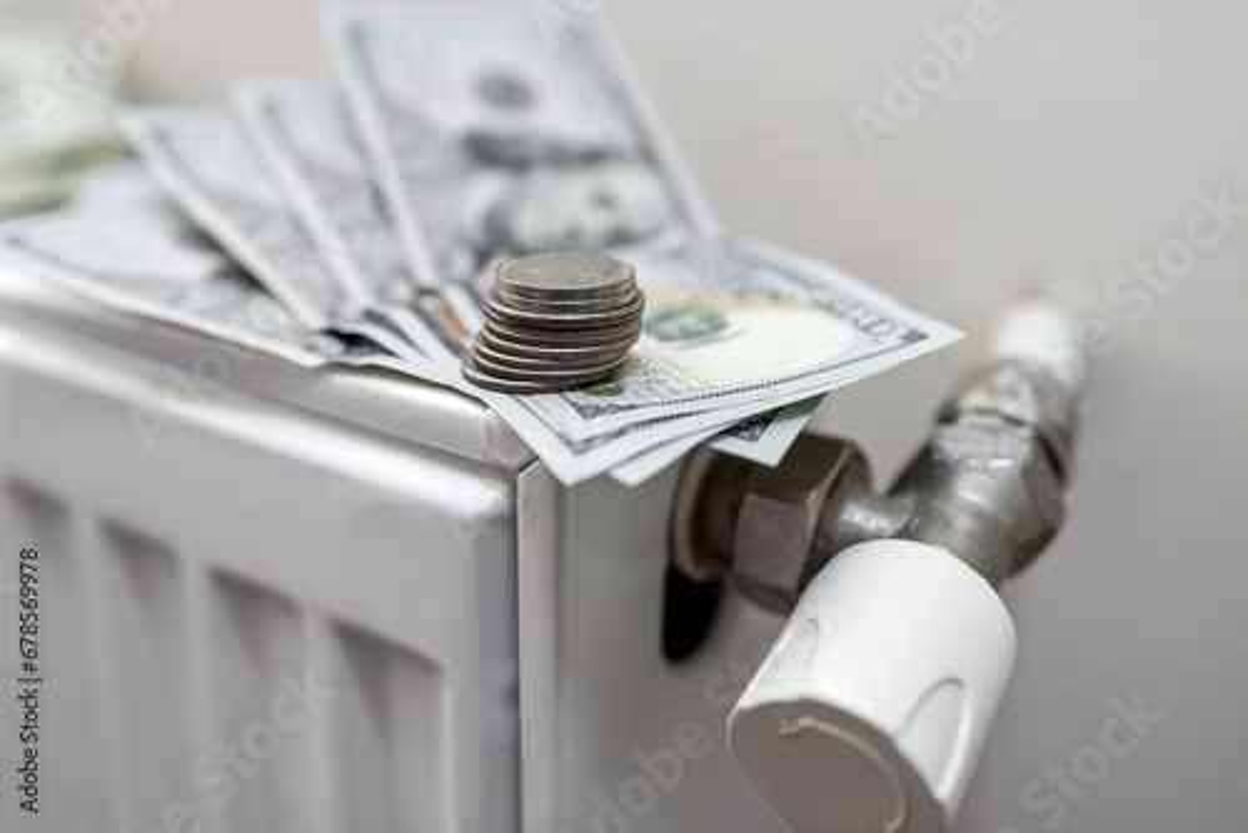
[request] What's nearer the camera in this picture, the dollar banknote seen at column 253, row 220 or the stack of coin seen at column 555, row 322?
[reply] the stack of coin
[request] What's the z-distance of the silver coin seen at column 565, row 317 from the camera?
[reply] 9.5 in
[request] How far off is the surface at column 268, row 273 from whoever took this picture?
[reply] 11.6 in
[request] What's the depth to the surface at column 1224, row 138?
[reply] 11.7 in
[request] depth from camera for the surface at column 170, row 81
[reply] 16.8 in
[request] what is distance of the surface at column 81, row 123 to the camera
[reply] 15.1 in
